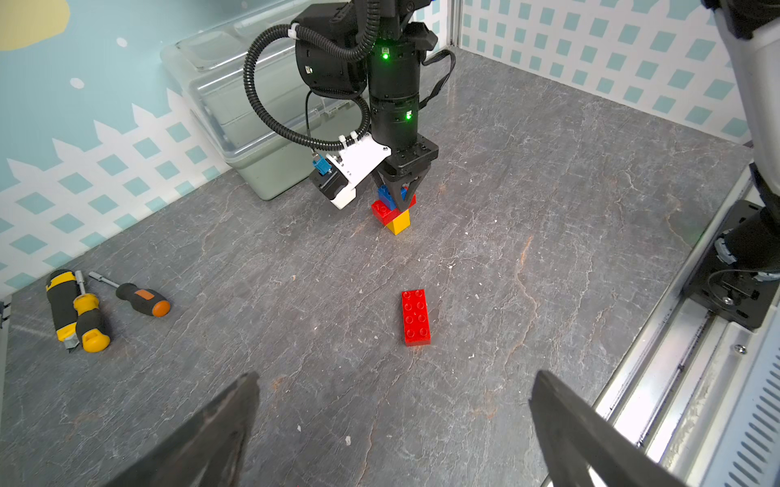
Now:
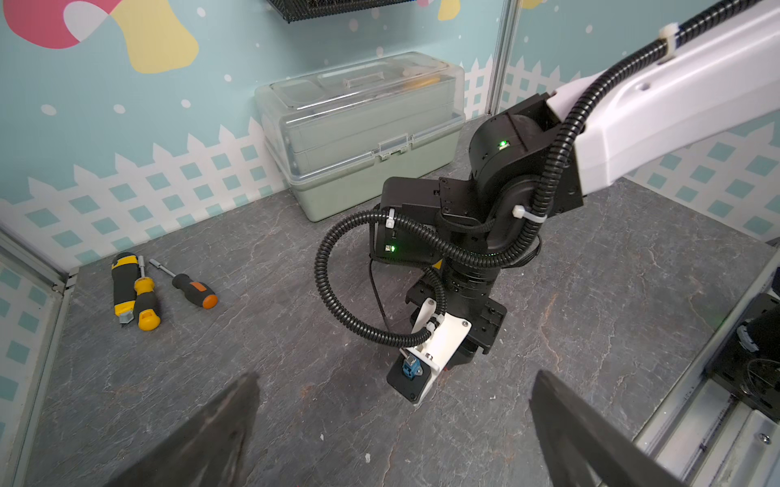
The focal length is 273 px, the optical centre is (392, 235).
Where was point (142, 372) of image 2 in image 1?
[100, 396]
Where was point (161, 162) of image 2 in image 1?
[71, 161]
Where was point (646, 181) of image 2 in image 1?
[621, 97]
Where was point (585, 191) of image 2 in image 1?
moved
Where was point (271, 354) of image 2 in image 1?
[236, 352]
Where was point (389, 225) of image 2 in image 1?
moved
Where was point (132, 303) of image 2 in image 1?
[73, 326]
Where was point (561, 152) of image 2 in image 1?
moved
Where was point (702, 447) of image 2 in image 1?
[680, 367]
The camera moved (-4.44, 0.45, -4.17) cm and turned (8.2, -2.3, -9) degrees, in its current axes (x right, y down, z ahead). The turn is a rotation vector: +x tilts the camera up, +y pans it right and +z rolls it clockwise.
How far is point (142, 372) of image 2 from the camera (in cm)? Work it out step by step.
Same point in image 1: (100, 396)
Lens distortion: small, but non-square pixels can throw off triangulation
Depth ≈ 39.1 cm
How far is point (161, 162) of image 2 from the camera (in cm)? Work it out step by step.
Same point in image 1: (71, 161)
Lens distortion: small
With the camera's turn undone = (71, 161) rotated by (-8.2, 2.3, 9) degrees = (118, 160)
Shift in x = 118 - 161 = -43 px
Pixels from centre = 118 - 392 = -274 px
Depth = (focal length * move right - pixels from centre * move ahead) / shift = (273 * (-4.44) - (-274) * (-4.17)) / (-43) = (-1212.12 - 1142.58) / (-43) = -2354.7 / (-43) = 54.8 cm
